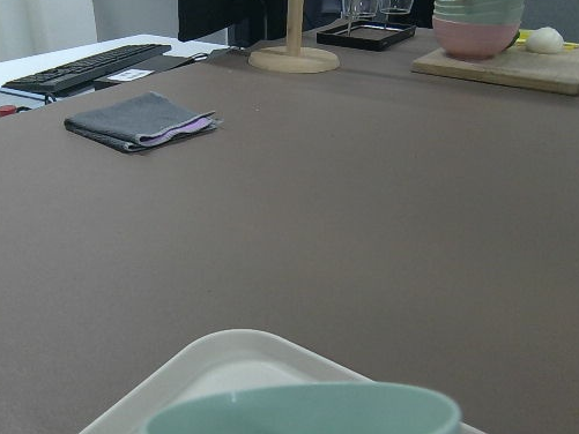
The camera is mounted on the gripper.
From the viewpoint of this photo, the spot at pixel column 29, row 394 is 248 millimeters away.
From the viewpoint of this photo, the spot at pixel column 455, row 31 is 844 millimeters away.
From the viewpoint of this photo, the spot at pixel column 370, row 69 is 861 millimeters away.
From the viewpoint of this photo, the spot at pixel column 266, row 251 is 371 millimeters away.
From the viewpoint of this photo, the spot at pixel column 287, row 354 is 269 millimeters away.
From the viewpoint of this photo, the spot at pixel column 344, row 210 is 429 millimeters away.
